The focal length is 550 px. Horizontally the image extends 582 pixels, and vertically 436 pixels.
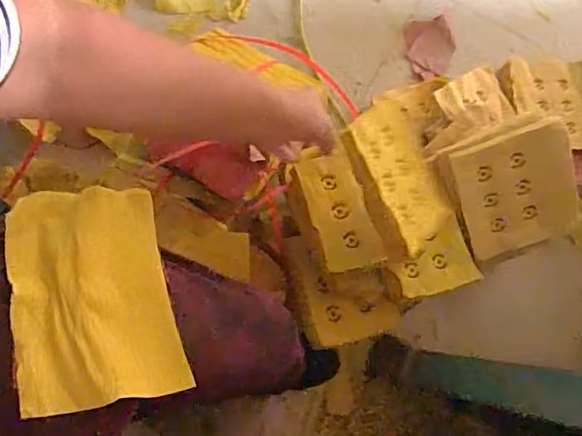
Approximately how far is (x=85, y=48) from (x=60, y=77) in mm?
25

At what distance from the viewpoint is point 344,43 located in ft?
4.093

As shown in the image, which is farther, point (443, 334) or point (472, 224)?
point (443, 334)

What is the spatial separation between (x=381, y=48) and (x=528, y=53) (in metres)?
0.323

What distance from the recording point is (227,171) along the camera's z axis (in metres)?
0.773

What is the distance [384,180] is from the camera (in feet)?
2.426

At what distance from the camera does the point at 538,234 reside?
37.40 inches

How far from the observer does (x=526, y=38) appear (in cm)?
125.3

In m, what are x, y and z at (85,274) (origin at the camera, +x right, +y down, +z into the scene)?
(-0.178, 0.049, 0.462)

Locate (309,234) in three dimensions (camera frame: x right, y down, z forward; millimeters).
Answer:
(29, 26, 895)

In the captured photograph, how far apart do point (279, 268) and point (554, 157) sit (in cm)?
47.1

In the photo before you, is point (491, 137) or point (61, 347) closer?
point (61, 347)

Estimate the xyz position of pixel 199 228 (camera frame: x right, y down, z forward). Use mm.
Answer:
(-125, 14, 736)

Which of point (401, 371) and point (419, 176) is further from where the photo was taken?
point (401, 371)

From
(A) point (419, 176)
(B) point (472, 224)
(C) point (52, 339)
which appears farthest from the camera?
(B) point (472, 224)

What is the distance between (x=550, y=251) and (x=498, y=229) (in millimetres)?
339

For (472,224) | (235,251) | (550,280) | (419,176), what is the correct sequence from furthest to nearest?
1. (550,280)
2. (472,224)
3. (419,176)
4. (235,251)

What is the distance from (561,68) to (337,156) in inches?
27.00

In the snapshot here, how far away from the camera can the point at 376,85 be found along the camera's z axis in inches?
48.71

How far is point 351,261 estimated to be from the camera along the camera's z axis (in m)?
0.843

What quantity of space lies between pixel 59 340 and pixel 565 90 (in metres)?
1.203

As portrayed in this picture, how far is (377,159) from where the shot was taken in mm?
736

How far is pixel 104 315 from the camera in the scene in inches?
18.04
